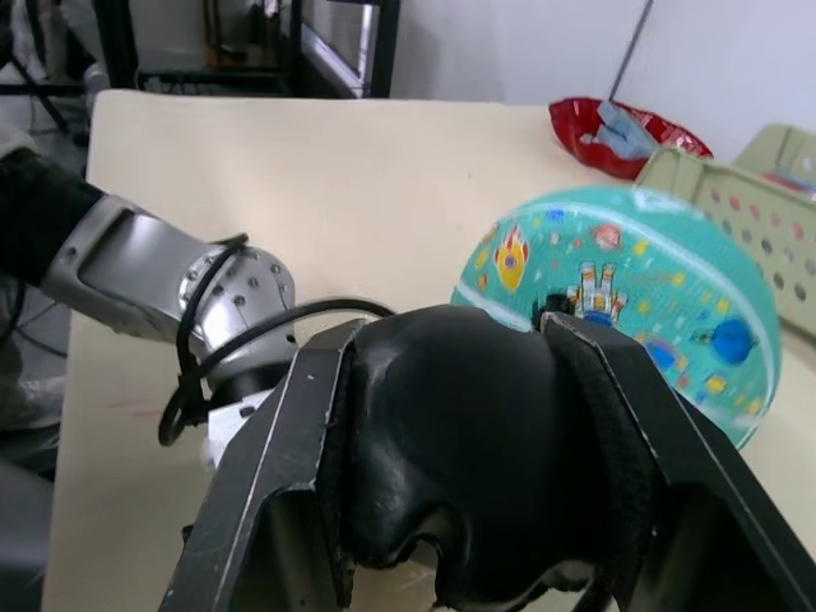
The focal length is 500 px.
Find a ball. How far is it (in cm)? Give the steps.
Pixel: (625, 314)
Edge pixels: (501, 218), (781, 360)
Apparent size = √((781 − 501)² + (360 − 218)²) = 314 px
Physical size ≈ 14.8 cm
Distance = focal length × physical size ÷ apparent size = 500 × 14.8 ÷ 314 = 23.6 cm
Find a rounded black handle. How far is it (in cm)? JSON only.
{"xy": [446, 448], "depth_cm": 6.6}
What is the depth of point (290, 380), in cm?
7.2
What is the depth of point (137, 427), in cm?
28.9
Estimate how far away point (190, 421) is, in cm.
23.9
